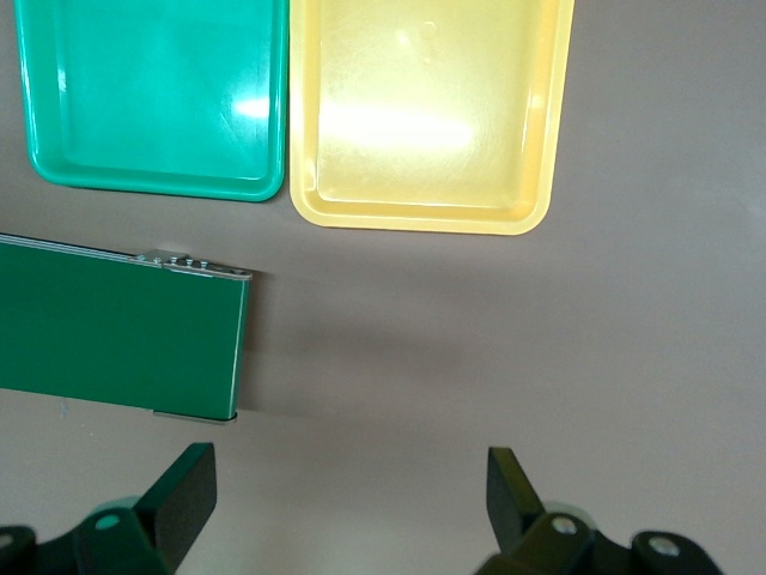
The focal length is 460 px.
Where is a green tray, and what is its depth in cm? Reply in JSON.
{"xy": [156, 96], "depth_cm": 46.6}
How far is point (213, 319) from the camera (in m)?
0.452
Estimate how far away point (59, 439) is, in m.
0.554
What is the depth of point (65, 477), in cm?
56.6
